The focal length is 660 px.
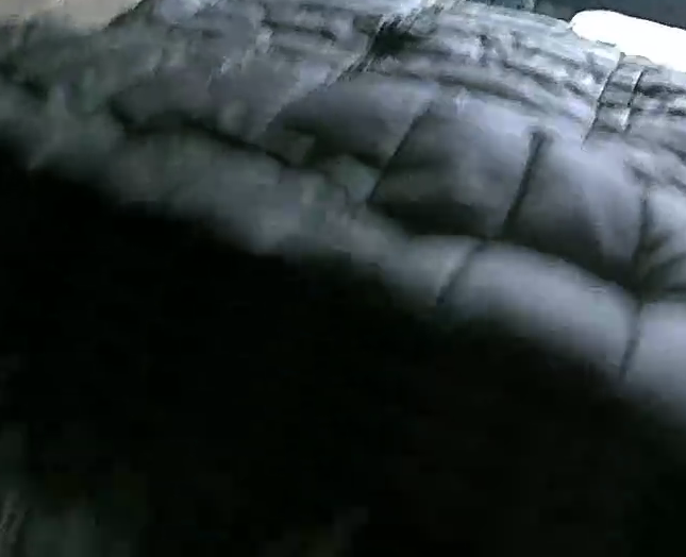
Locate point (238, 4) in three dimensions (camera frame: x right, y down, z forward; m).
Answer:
(-0.073, -0.199, 0.436)

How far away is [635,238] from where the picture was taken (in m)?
0.20

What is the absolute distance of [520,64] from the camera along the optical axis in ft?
1.28

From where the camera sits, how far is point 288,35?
1.310 feet

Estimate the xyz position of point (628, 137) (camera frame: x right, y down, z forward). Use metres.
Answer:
(0.153, -0.082, 0.328)

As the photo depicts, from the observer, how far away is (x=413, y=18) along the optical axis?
1.438 ft

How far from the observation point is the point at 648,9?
128.1 cm

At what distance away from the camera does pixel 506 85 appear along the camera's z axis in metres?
0.36

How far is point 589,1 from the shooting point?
1.34 metres

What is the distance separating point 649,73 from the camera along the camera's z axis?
405 mm

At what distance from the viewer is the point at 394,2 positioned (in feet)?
1.52

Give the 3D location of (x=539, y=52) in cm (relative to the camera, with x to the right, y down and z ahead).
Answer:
(13.0, -15.7, 41.1)
